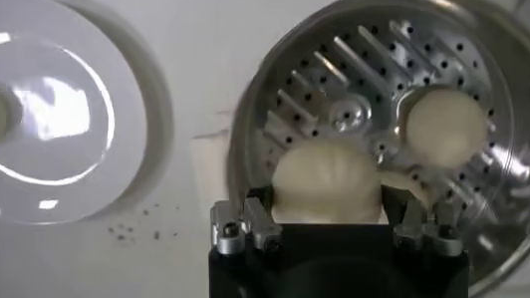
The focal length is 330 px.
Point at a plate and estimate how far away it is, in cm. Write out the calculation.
Location: (68, 122)
Edge pixels: (68, 8), (68, 221)
Span in the image = 221 - 8 = 213 px
Actual span ~ 30.4 cm
Distance = focal length * actual span / span in the image = 330 * 30.4 / 213 = 47.1 cm
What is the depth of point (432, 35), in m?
0.321
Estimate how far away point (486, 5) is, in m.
0.246
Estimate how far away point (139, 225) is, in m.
0.509
